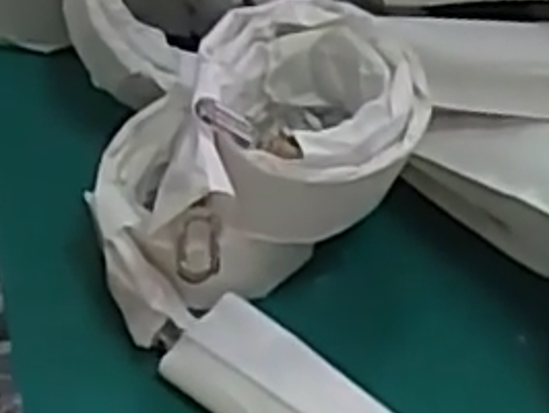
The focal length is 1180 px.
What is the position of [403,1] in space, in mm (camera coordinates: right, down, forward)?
(60, -95, 540)

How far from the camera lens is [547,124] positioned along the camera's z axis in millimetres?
505

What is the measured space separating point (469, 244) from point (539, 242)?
1.33 inches

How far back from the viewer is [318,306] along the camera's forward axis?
526 mm

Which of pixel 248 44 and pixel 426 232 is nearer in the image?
pixel 248 44

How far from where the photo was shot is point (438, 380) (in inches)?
20.41

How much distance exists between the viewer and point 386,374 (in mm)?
519

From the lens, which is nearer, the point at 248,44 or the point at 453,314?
the point at 248,44

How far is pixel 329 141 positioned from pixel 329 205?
2.9cm

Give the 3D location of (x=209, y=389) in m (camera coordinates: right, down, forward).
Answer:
(-0.026, 0.073, 0.476)

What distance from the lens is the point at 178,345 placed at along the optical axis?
1.592ft

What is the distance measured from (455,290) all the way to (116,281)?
0.503 feet

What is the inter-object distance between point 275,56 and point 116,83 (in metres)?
0.100

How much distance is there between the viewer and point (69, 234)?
1.821 feet

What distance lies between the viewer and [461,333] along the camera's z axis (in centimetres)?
52.9

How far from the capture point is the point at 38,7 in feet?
1.968

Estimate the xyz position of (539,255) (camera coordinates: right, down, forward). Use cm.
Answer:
(11.6, 2.1, 52.2)

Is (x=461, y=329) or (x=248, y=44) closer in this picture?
(x=248, y=44)

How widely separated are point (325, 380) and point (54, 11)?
251 millimetres

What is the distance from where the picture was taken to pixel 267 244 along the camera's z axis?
50.4cm

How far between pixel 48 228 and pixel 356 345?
15.8 cm
